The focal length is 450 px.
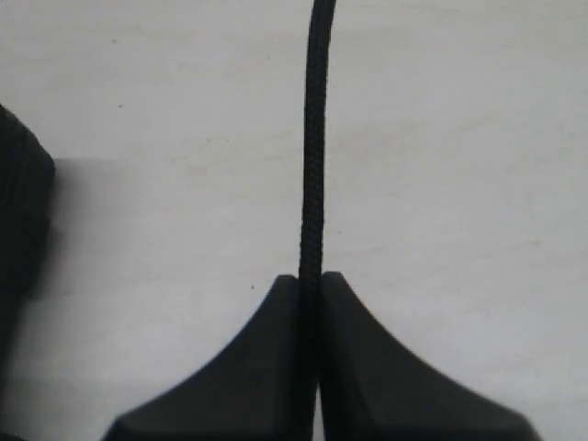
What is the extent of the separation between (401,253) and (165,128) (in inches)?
4.59

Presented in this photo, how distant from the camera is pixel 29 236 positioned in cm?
16.7

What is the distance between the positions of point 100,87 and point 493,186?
182 mm

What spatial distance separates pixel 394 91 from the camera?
0.20 metres

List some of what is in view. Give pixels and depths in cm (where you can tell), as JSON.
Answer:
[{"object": "case", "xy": [17, 211], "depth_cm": 16.0}, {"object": "black cord", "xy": [313, 138]}]

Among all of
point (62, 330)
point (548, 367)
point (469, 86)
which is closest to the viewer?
point (548, 367)

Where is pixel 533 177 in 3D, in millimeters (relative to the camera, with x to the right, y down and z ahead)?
(92, -9, 175)

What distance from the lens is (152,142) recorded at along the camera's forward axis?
7.96 inches

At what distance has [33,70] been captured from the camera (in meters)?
0.23

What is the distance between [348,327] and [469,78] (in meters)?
0.15

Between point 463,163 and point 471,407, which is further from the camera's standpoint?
point 463,163

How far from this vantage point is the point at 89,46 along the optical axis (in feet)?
0.77

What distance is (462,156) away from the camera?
0.597 feet

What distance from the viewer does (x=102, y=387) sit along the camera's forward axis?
0.16 m

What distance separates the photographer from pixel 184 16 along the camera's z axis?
0.24m

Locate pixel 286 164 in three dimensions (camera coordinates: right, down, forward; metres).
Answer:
(-0.003, -0.016, 0.189)

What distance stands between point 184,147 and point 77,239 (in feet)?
0.19

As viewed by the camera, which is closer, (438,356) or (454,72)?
(438,356)
